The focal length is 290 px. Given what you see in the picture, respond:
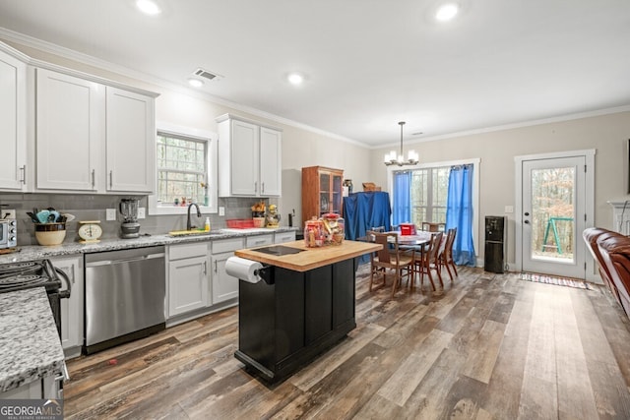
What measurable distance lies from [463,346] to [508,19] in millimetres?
2774

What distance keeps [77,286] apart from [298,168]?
11.8 ft

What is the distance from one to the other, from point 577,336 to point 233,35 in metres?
4.26

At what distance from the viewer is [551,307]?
11.6 ft

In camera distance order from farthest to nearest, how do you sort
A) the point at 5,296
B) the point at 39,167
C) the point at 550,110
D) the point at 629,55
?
the point at 550,110 > the point at 629,55 > the point at 39,167 > the point at 5,296

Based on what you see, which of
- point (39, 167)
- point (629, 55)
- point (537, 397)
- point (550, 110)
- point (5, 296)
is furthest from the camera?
point (550, 110)

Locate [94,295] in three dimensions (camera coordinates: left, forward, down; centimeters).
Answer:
(187, 247, 73)

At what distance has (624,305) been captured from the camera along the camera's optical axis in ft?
7.57

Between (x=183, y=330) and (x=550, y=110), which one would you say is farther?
(x=550, y=110)

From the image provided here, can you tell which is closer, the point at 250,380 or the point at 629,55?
the point at 250,380

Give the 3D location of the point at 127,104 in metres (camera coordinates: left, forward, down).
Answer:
(1.86, 2.89, -1.05)

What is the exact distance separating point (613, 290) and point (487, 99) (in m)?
2.70

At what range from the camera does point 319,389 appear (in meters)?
2.02

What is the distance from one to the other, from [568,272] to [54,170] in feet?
22.9

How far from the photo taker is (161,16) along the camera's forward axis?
2293 mm

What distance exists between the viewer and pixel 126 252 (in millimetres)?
2631

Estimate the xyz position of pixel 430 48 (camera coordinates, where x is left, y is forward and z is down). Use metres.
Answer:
(-1.09, 2.75, -1.53)

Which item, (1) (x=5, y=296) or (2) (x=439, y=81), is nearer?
(1) (x=5, y=296)

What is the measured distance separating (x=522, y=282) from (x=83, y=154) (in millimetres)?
5954

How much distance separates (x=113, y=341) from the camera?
2586 millimetres

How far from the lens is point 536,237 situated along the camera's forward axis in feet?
16.8

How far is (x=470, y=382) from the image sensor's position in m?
2.10

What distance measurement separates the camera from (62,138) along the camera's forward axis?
2527 mm
